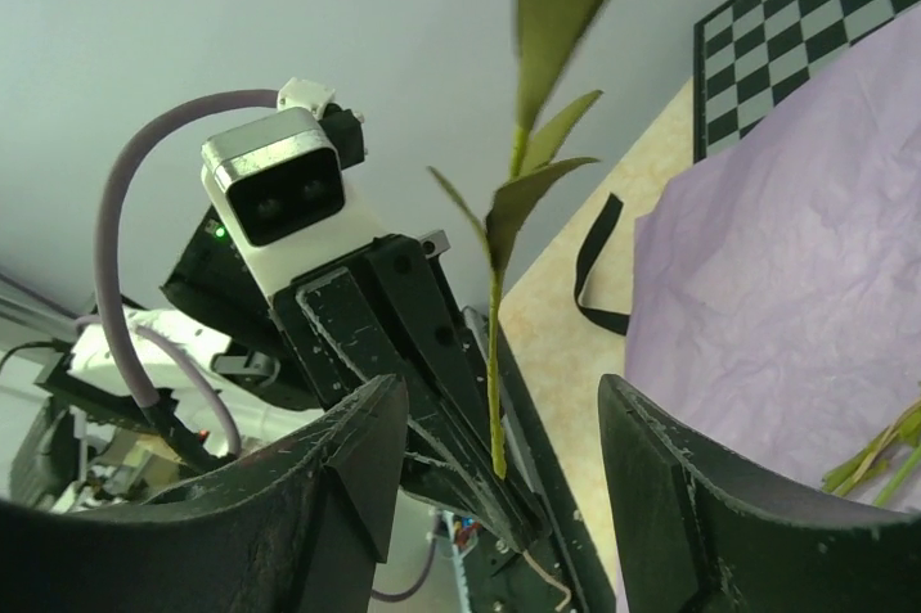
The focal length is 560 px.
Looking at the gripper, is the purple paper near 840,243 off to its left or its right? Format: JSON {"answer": "right"}
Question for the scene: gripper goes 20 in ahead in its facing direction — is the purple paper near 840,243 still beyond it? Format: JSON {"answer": false}
